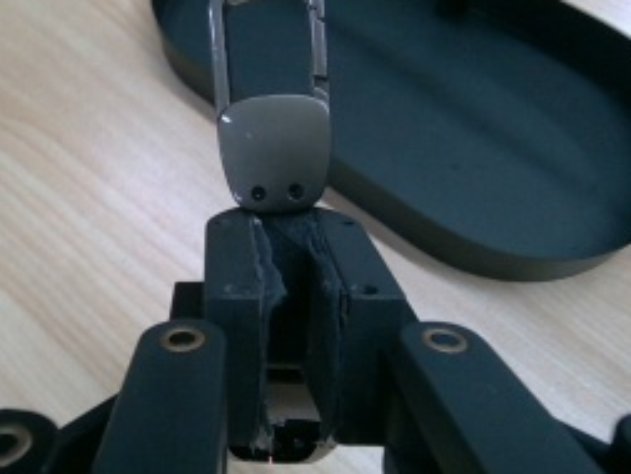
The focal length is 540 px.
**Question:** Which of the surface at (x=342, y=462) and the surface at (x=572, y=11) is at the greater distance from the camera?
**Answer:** The surface at (x=572, y=11)

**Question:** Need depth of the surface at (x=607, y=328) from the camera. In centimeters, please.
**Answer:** Approximately 26.3 centimetres

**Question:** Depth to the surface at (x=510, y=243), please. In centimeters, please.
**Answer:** Approximately 27.5 centimetres

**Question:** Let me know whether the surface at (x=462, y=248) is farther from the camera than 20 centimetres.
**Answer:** Yes

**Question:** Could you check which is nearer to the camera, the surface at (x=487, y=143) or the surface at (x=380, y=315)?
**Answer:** The surface at (x=380, y=315)

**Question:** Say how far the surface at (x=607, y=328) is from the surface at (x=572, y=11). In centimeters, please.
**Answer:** Approximately 16.3 centimetres

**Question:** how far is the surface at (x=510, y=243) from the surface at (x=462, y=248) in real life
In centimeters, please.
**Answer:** Approximately 3.6 centimetres

